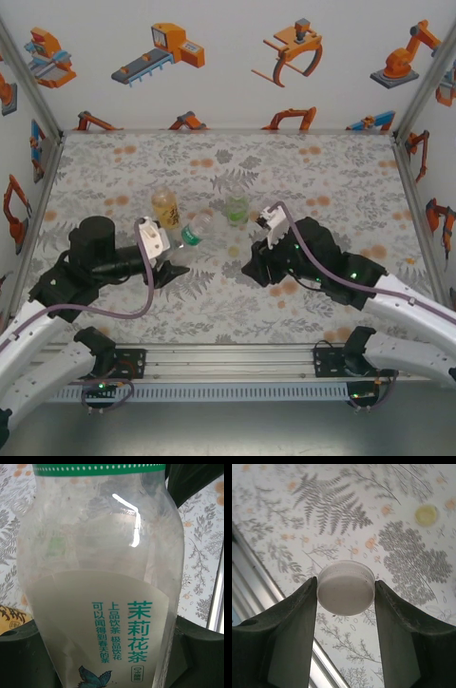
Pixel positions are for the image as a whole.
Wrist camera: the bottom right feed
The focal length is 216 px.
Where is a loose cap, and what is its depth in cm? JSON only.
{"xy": [427, 514], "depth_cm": 32.3}
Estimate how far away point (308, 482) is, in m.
0.385
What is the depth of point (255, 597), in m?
0.378
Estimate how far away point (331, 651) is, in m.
0.329
